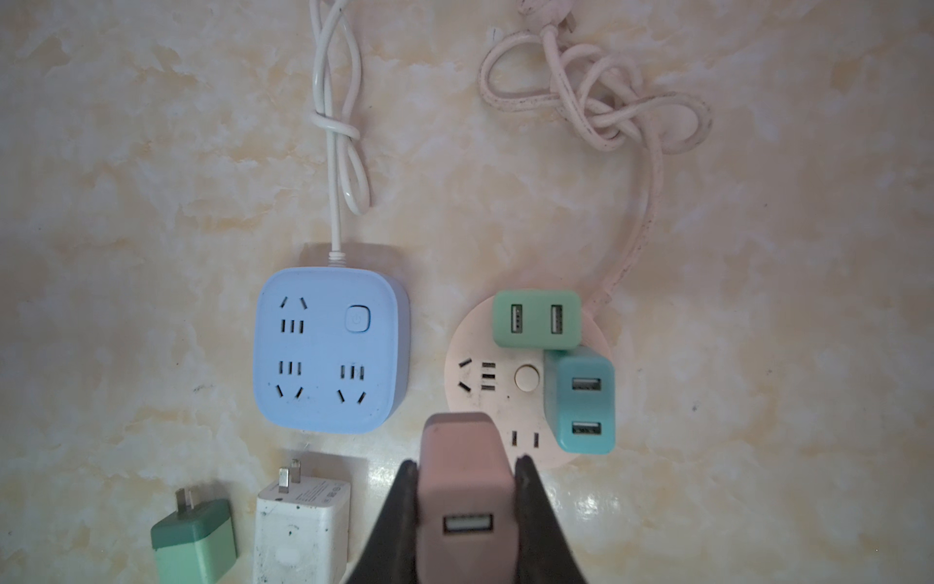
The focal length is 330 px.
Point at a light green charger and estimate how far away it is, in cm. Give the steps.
Position in the image: (536, 319)
Opposite edges: (492, 318), (581, 320)
Size in the image = sqrt((581 - 492)**2 + (320 - 318)**2) = 89 px
Real size ~ 4.0 cm
Depth = focal length * real size / size in the image = 330 * 4.0 / 89 = 14.8 cm
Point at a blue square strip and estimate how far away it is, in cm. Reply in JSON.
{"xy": [325, 351], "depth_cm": 20.7}
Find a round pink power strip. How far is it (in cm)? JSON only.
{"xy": [503, 409], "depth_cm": 19.4}
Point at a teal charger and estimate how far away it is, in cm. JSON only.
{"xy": [581, 403], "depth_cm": 14.6}
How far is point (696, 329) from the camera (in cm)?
21.0
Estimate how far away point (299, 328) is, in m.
0.21
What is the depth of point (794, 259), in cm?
20.5
